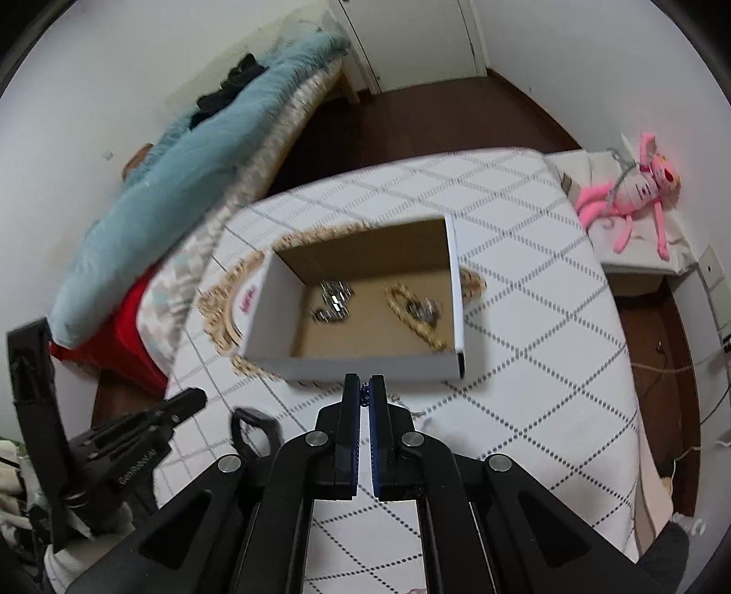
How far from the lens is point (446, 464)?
0.213 feet

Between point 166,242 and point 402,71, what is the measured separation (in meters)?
2.093

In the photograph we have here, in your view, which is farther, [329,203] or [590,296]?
[329,203]

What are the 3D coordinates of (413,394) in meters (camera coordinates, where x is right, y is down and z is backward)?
(0.043, 0.071, -0.232)

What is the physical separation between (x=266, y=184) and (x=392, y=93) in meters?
1.705

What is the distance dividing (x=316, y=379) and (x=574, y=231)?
31.8cm

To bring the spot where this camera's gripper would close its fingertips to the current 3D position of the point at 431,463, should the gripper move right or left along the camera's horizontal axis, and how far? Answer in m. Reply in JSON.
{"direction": "right", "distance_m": 0.017}

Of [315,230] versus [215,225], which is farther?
[215,225]

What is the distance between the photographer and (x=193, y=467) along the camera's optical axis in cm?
26.6

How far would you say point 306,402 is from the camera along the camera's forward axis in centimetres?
26.2

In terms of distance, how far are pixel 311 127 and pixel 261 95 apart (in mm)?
1206

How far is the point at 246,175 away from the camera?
60.5 cm

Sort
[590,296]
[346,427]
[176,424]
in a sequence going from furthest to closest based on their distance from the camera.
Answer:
1. [590,296]
2. [176,424]
3. [346,427]

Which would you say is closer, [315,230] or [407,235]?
[407,235]

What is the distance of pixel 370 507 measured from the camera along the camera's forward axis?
0.194 meters

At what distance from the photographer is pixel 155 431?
0.124m

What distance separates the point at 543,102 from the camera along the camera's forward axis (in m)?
0.883

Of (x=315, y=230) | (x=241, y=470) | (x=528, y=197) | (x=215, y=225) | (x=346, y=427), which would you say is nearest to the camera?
(x=241, y=470)

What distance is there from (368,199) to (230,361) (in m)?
0.284

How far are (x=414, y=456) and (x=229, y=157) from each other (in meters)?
0.689

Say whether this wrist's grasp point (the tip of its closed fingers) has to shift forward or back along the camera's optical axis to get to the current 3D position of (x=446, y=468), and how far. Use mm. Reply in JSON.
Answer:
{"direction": "back", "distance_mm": 65}

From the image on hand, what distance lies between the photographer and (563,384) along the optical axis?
7.29 inches

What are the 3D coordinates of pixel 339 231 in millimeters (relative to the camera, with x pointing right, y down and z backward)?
(-31, -104, -361)

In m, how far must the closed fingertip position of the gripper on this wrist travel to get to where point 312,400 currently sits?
0.150

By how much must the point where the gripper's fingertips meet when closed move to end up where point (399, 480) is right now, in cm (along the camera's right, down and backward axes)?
(0.9, 0.9, 6.4)

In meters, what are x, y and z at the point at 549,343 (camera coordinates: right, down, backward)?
(0.162, 0.029, -0.205)

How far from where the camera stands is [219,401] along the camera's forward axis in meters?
0.299
